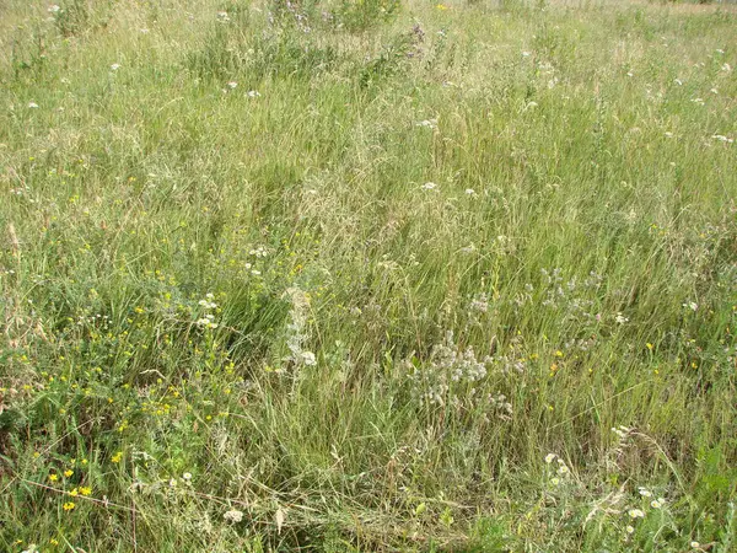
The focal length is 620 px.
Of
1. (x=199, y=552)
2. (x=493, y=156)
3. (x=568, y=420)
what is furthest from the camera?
(x=493, y=156)

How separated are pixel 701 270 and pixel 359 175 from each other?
186cm

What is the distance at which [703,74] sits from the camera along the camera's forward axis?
21.0ft

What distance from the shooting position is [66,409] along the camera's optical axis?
2.06 metres

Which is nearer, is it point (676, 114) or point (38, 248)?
point (38, 248)

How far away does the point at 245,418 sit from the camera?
7.21 feet

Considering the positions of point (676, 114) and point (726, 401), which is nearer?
point (726, 401)

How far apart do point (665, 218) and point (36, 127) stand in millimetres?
3848

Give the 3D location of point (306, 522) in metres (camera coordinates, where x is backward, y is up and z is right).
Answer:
(-1.91, -0.76, -0.19)

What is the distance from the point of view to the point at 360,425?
2.20 metres

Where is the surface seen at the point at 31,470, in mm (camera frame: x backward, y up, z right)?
(-1928, -605, -1055)

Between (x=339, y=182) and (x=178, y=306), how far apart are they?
1.35m

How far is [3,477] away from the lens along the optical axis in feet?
6.28

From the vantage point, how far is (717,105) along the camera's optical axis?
216 inches

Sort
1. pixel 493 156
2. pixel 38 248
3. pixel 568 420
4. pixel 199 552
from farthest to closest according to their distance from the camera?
pixel 493 156
pixel 38 248
pixel 568 420
pixel 199 552

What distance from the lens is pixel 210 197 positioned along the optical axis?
335cm

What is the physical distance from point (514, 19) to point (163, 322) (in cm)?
769

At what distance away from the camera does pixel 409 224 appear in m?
3.23

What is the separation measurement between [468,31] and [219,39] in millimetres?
3185

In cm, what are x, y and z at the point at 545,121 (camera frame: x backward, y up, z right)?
(-454, 114, 131)

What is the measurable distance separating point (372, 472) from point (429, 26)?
6090 millimetres

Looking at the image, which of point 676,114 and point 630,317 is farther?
point 676,114

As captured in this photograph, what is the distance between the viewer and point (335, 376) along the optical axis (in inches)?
90.4
